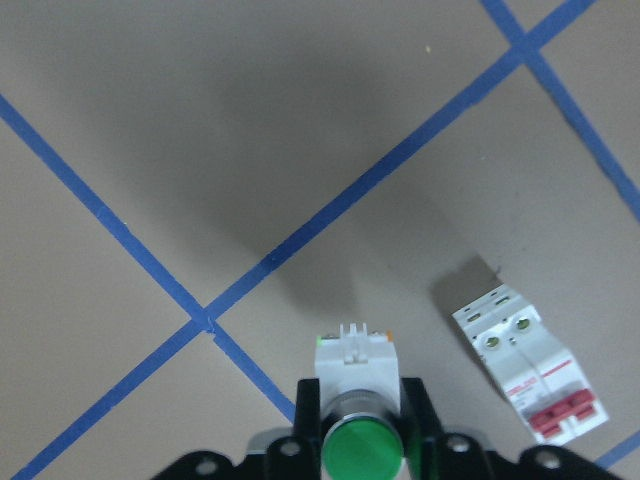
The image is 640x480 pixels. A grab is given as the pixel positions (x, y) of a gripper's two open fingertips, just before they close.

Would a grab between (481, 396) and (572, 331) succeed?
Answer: Yes

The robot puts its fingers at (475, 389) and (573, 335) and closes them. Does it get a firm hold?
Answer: Yes

